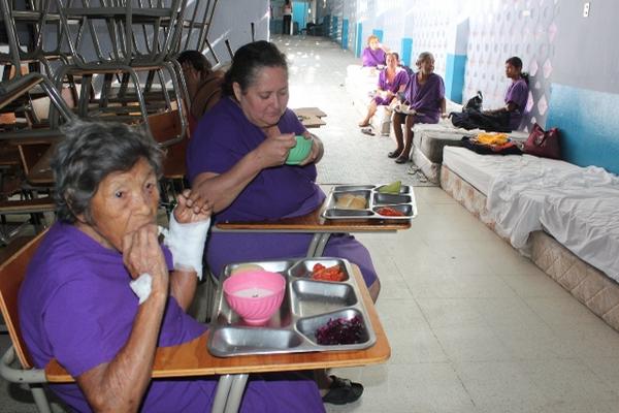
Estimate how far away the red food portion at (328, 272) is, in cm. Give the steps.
Edges: (311, 273), (345, 275)
True size: about 10.2 cm
Size in the image = sqrt((345 - 311)^2 + (275 - 273)^2) = 34 px
Focal length: about 500 px
Distance from the camera = focal length * true size / size in the image = 500 * 10.2 / 34 = 150.0 cm
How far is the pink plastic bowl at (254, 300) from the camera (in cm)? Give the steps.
Edges: (223, 290), (285, 290)
True size: about 15.4 cm
Size in the image = 285 - 223 = 62 px
Distance from the camera = focal length * true size / size in the image = 500 * 15.4 / 62 = 124.2 cm
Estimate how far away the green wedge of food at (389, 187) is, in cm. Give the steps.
Edges: (377, 188), (401, 188)
True size: about 10.1 cm
Size in the image = 401 - 377 = 24 px
Distance from the camera = focal length * true size / size in the image = 500 * 10.1 / 24 = 210.4 cm
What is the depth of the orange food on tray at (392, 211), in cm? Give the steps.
Edges: (376, 211), (403, 211)
True size: about 10.3 cm
Size in the image = 403 - 376 = 27 px
Distance from the camera = focal length * true size / size in the image = 500 * 10.3 / 27 = 190.7 cm
